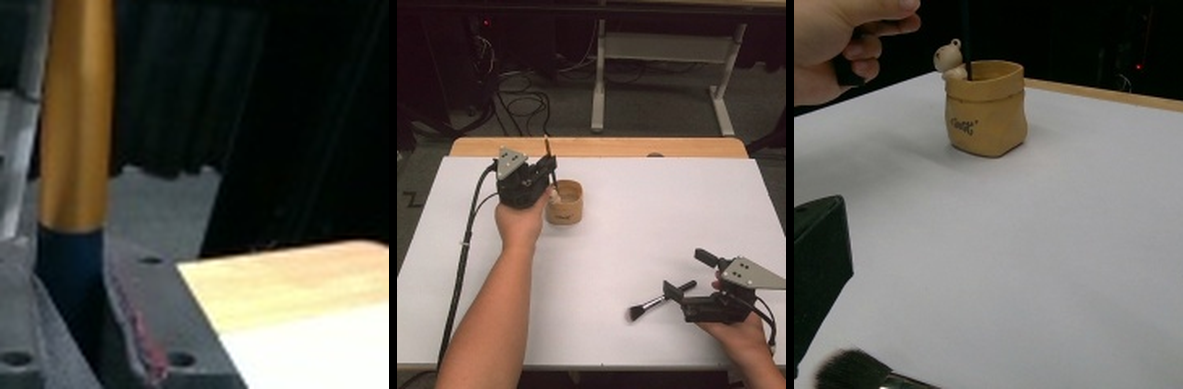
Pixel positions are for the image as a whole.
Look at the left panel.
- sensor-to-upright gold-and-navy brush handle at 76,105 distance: 0.09 meters.
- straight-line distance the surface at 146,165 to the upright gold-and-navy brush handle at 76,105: 2.51 meters.
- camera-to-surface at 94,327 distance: 0.10 meters.
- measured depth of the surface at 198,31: 2.47 meters.
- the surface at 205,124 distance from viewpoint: 2.62 meters.
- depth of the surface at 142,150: 2.52 meters.
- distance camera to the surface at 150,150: 2.53 meters.
